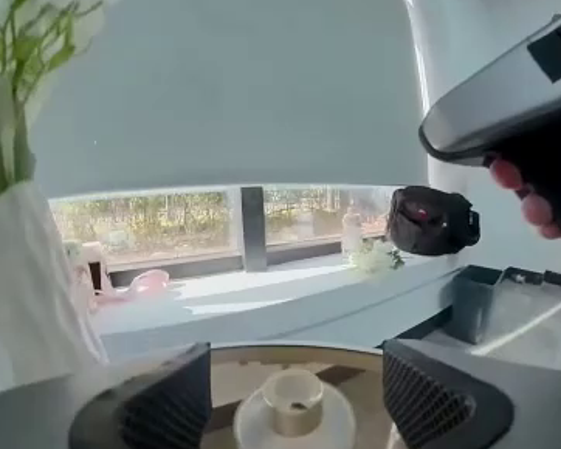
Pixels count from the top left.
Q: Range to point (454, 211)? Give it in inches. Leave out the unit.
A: 29.2
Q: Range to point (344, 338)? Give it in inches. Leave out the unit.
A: 27.0
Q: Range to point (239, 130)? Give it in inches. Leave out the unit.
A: 27.8
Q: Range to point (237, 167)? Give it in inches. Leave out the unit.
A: 28.1
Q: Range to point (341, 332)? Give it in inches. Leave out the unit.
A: 26.6
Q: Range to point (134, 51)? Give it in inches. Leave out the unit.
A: 21.9
